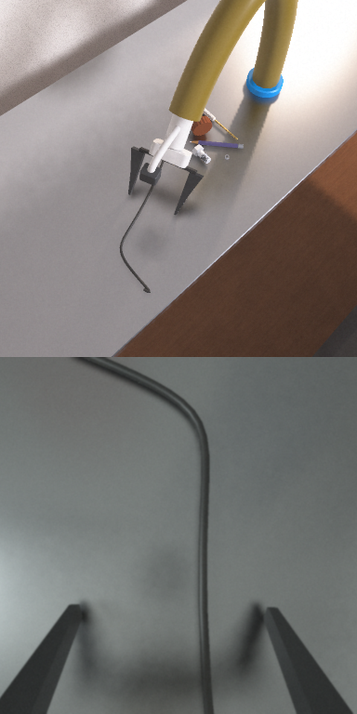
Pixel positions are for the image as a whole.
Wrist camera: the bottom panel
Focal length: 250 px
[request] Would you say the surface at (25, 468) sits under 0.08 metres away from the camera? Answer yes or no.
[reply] no
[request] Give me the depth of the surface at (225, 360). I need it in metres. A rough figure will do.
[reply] ~0.17 metres
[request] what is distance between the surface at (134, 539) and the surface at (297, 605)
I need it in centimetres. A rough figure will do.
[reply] ~10 centimetres
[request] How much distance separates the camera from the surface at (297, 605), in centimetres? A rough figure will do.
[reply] ~15 centimetres
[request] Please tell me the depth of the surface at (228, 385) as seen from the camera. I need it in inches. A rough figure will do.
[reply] ~7 inches
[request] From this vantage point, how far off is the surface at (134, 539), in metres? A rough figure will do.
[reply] ~0.15 metres
